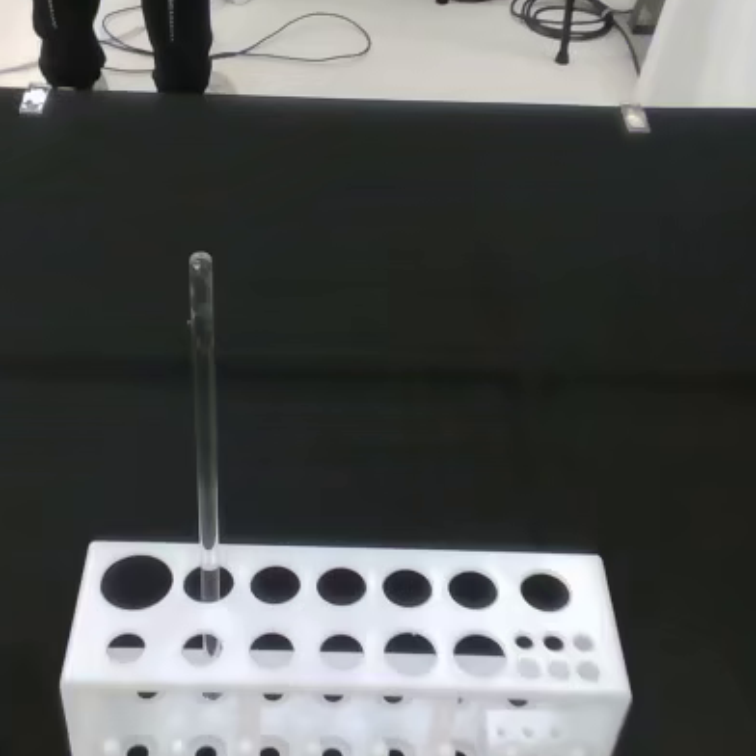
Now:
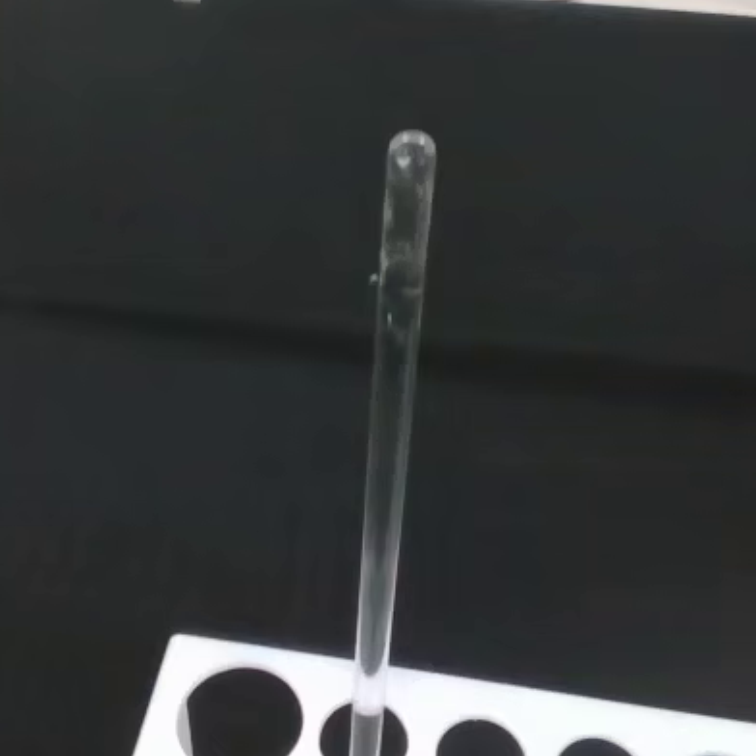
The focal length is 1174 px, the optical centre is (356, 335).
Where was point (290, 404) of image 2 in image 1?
[145, 413]
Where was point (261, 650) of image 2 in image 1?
[146, 545]
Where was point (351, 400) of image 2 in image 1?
[188, 406]
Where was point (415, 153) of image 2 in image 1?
[202, 262]
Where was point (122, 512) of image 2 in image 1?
[35, 496]
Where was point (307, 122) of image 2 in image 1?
[137, 207]
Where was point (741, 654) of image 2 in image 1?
[448, 537]
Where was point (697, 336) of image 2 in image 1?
[423, 341]
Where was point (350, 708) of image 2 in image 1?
[200, 569]
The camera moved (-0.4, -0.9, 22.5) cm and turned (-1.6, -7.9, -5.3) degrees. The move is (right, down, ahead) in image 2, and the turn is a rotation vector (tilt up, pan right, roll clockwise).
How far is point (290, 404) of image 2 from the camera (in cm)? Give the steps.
Same point in image 1: (145, 413)
Lens distortion: small
Corrected for the turn = (145, 413) rotated by (1.6, 7.9, 5.3) degrees = (304, 367)
Disparity in y = 367 - 404 = -37 px
Pixels from centre = 367 - 335 = 32 px
Depth = (focal length * move down - pixels from centre * move ahead) / disparity = (1174 * (-0.9) - 32 * 22.5) / (-37) = (-1056.6 - 720) / (-37) = -1776.6 / (-37) = 48.0 cm
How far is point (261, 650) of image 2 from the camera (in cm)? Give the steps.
Same point in image 1: (146, 545)
Lens distortion: small
Corrected for the turn = (146, 545) rotated by (1.6, 7.9, 5.3) degrees = (294, 496)
Disparity in y = 496 - 650 = -154 px
Pixels from centre = 496 - 335 = 161 px
Depth = (focal length * move down - pixels from centre * move ahead) / disparity = (1174 * (-0.9) - 161 * 22.5) / (-154) = (-1056.6 - 3622.5) / (-154) = -4679.1 / (-154) = 30.4 cm
